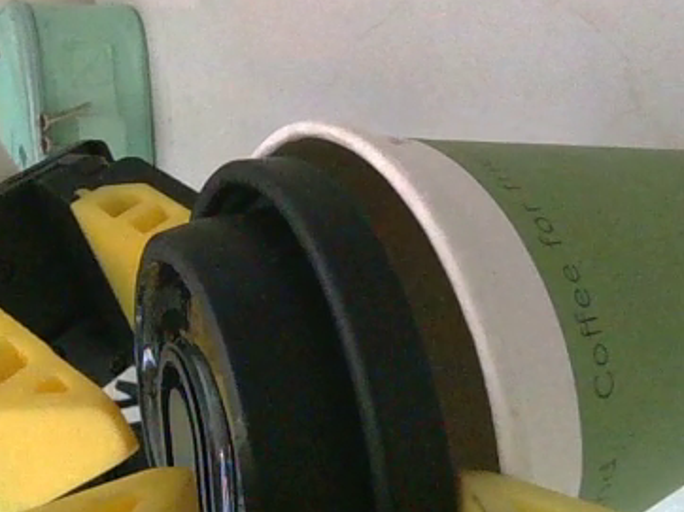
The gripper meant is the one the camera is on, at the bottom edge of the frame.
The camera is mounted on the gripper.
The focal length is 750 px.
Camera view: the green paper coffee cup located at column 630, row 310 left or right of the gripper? right
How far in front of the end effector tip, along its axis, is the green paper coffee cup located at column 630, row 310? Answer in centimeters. 2.1
